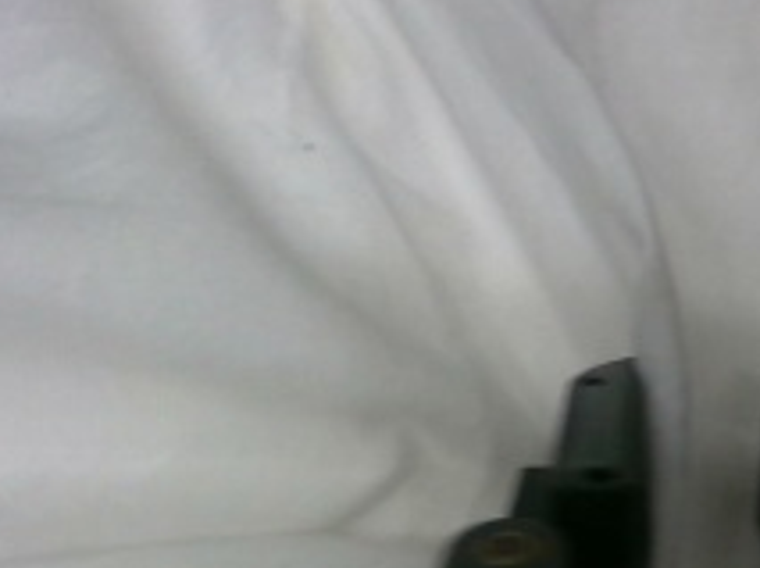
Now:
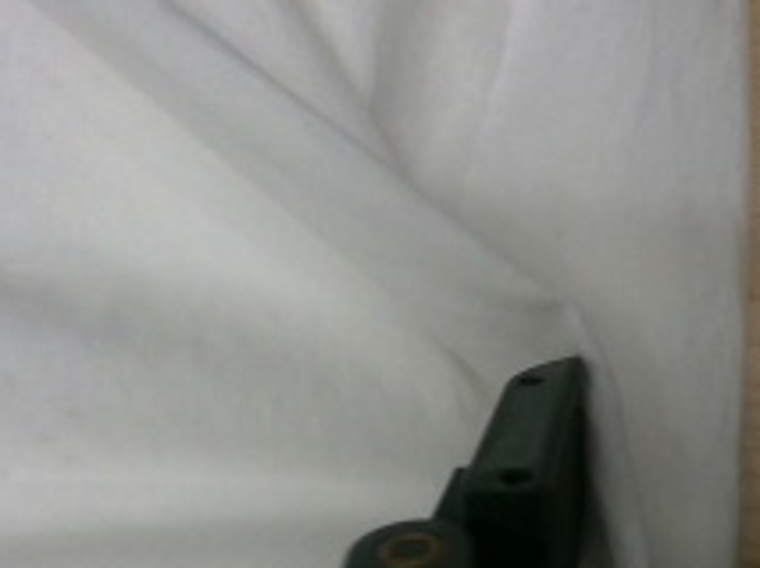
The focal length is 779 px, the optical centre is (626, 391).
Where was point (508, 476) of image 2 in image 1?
on the gripper
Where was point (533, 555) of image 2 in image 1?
on the gripper
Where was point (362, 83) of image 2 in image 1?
out of view
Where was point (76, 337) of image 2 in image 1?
out of view
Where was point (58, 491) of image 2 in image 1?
out of view
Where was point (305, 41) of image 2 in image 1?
out of view
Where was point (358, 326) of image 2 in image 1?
out of view
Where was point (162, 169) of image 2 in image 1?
out of view
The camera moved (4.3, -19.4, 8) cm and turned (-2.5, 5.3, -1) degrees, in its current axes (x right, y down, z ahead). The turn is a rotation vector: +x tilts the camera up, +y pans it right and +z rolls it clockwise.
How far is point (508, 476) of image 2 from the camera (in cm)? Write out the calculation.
Match in image 1: it moves with the camera, so can't triangulate
Depth ≈ 7.5 cm
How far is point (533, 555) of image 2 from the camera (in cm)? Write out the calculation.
Match in image 1: it moves with the camera, so can't triangulate
Depth ≈ 7.2 cm
